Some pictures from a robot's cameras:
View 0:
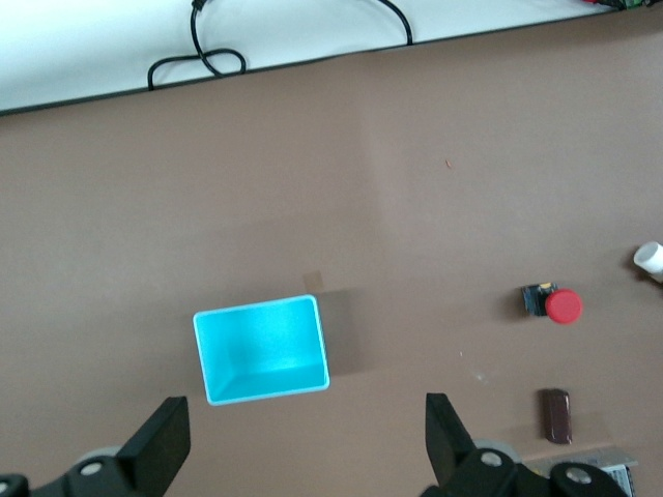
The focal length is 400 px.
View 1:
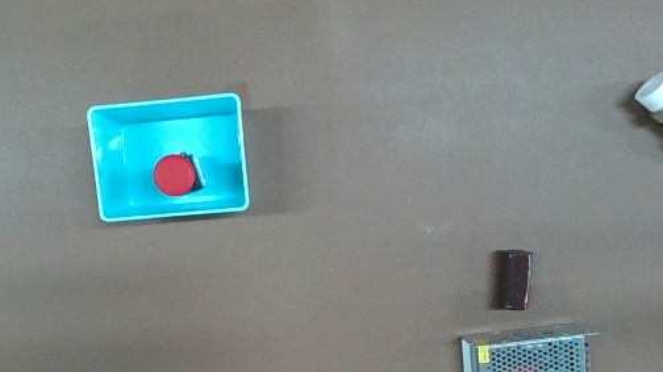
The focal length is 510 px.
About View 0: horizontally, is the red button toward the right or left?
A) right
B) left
A)
